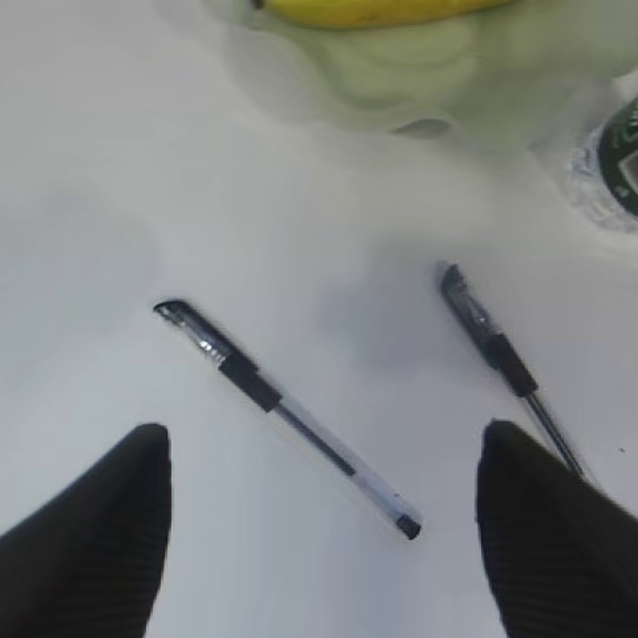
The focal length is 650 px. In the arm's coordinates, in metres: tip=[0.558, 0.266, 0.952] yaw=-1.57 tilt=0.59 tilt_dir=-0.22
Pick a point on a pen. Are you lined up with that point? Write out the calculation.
Pen: pixel (237, 366)
Going straight down, the gripper lands at: (263, 450)
Gap right in the picture ≈ -0.012 m
Gap up in the picture ≈ 0.036 m
Picture right, in the arm's axes = (cos(yaw), sin(yaw)) = (cos(-1.57), sin(-1.57)) = (0.001, -1.000)
Picture up, in the arm's axes = (-sin(yaw), cos(yaw)) = (1.000, 0.001)
Move = gap right × picture right + gap up × picture up = -0.012 × (0.001, -1.000) + 0.036 × (1.000, 0.001) = (0.036, 0.012) m
Target = tip + move = (0.558, 0.266) + (0.036, 0.012) = (0.594, 0.278) m
Length of the move = √(0.036² + 0.012²) = 0.038 m
Lined up (within 0.02 m)? 0.038 ≥ 0.02, so no
